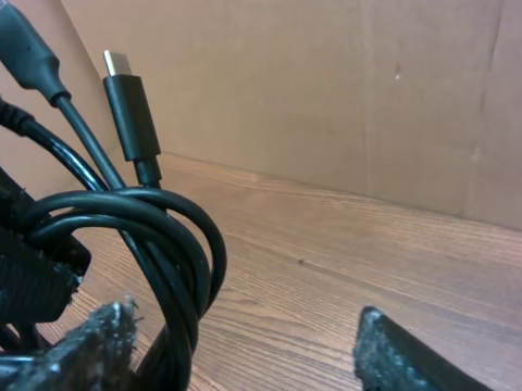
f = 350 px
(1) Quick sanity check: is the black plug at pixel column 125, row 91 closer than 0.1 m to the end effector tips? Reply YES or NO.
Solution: YES.
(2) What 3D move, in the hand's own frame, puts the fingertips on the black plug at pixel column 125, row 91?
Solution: Left 0.032 m, then up 0.057 m, then forward 0.022 m.
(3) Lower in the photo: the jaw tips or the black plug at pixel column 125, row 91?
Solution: The jaw tips.
